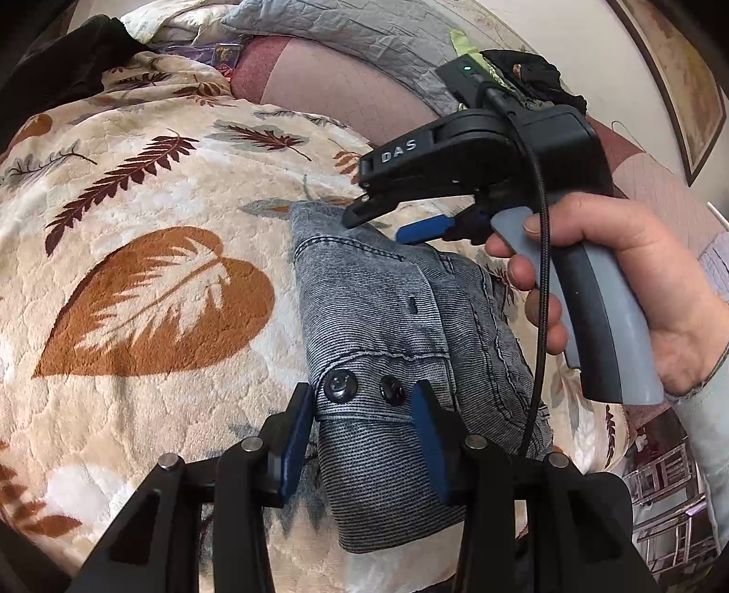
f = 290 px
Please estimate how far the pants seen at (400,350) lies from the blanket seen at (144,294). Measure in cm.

~14.6 centimetres

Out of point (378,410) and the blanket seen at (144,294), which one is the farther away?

the blanket seen at (144,294)

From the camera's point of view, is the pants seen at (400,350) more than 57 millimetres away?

yes

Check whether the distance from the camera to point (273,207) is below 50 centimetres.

yes

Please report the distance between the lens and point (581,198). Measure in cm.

~9.0 centimetres

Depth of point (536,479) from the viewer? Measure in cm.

~5.9 centimetres

